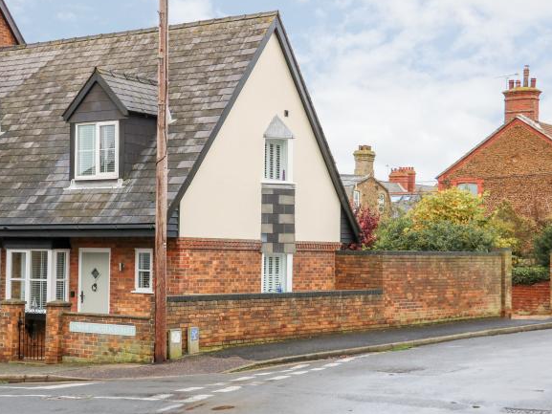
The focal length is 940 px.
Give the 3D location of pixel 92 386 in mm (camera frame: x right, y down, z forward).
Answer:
(-3110, 3046, 15830)

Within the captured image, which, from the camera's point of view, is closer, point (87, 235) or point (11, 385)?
point (11, 385)

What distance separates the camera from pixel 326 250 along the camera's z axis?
26.6 m

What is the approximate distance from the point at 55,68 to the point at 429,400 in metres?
18.6

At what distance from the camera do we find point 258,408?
12.6 metres

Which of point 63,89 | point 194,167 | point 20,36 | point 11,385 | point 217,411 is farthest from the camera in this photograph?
point 20,36

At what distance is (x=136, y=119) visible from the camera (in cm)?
2306

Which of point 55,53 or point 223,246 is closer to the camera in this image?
point 223,246

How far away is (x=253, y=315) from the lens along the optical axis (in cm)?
2113

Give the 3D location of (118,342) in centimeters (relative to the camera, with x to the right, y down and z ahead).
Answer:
(-320, 275, 1897)

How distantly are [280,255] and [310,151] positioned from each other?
10.3 feet

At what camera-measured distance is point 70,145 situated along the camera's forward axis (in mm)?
23536

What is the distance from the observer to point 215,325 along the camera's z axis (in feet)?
66.3

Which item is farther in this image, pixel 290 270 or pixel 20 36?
pixel 20 36

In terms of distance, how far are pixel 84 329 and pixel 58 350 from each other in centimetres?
75

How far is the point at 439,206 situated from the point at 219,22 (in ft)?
42.8

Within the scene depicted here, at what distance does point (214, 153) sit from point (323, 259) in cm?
542

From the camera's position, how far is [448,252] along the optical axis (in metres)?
27.9

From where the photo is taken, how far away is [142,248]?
22270 mm

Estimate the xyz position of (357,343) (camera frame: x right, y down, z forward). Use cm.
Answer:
(185, 312, 2147)

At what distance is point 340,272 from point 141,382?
37.3 feet

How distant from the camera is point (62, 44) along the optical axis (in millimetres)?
29192

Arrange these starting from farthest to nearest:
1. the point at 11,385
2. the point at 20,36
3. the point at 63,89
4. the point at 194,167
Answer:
the point at 20,36
the point at 63,89
the point at 194,167
the point at 11,385
